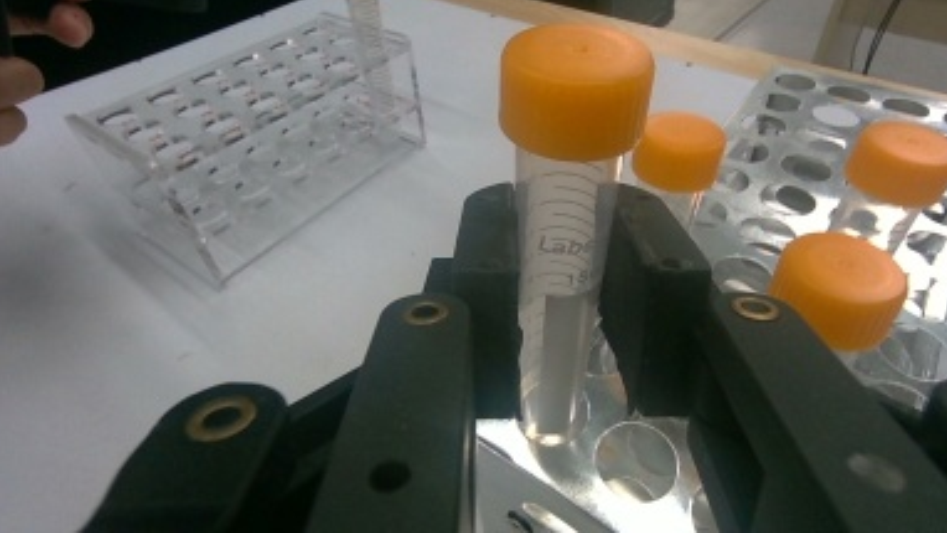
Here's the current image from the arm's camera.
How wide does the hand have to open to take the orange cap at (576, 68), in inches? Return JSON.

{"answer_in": 0.7}

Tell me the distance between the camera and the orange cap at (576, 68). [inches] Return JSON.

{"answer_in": 2.4}

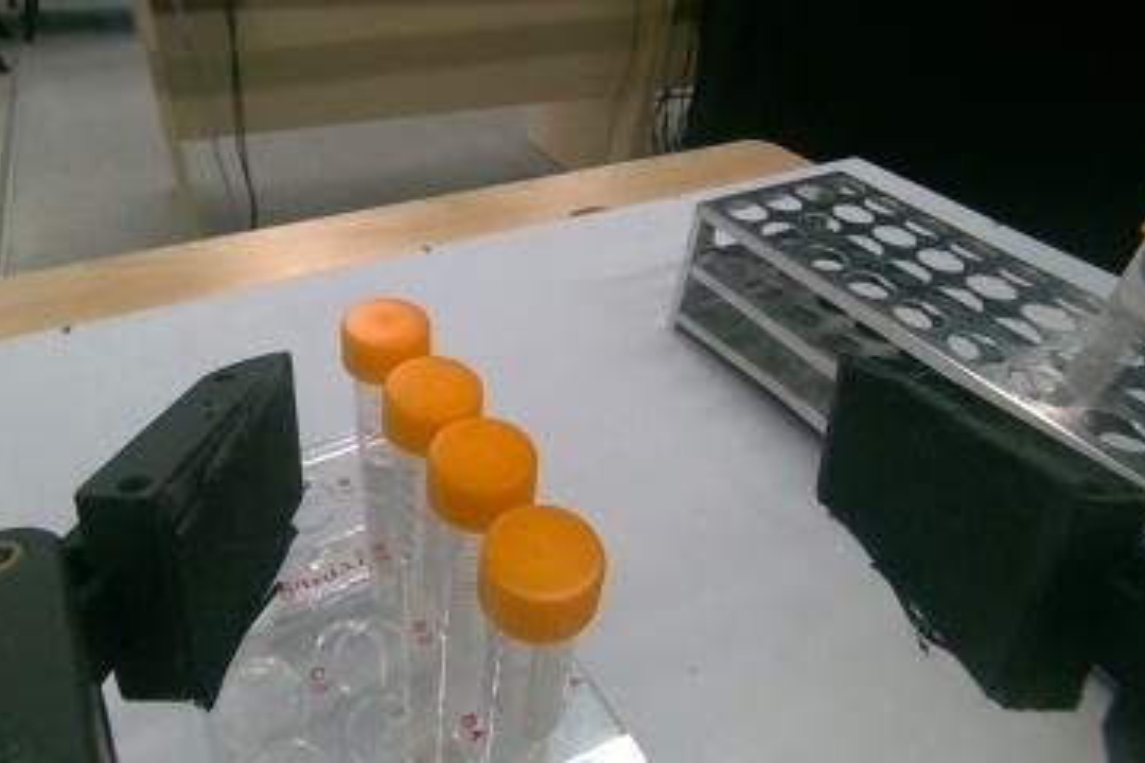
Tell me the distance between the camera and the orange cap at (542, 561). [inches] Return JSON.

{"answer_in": 4.4}

